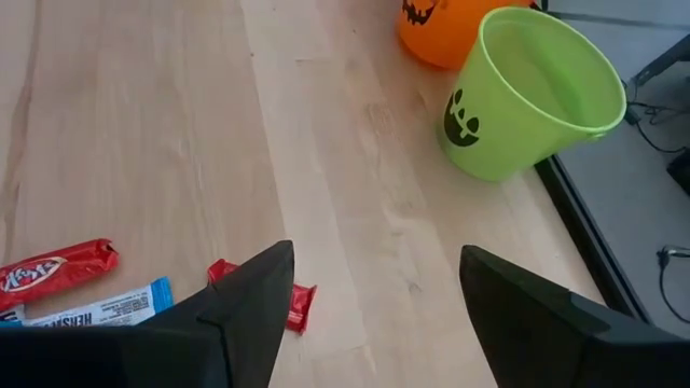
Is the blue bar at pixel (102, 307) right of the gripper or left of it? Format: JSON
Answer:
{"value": "left"}
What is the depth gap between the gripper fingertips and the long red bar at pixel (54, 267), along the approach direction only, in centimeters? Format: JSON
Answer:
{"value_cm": 9.6}
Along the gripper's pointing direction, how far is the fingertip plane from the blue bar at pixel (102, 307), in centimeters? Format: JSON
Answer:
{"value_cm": 9.1}
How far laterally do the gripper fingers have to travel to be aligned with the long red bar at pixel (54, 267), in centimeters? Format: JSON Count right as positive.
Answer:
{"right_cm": -20.0}
